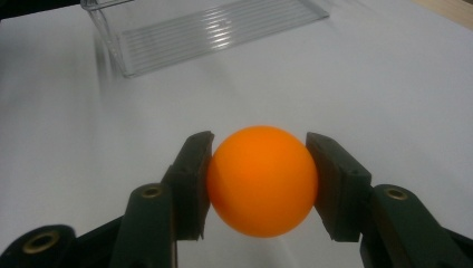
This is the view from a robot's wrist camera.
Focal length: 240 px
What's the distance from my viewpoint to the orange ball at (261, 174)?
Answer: The camera is 0.076 m from the orange ball at (261, 174).
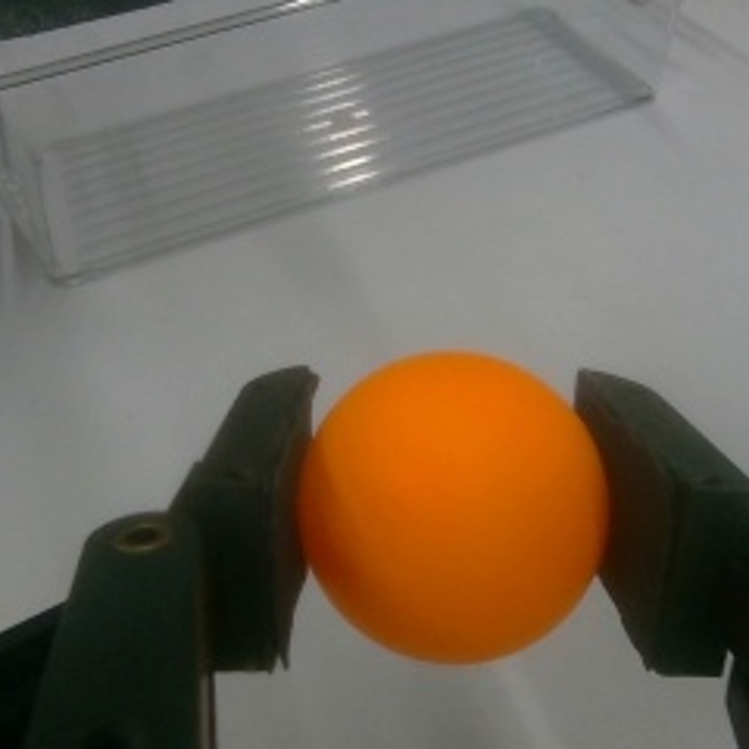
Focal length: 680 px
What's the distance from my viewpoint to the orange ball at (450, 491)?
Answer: The camera is 0.075 m from the orange ball at (450, 491).
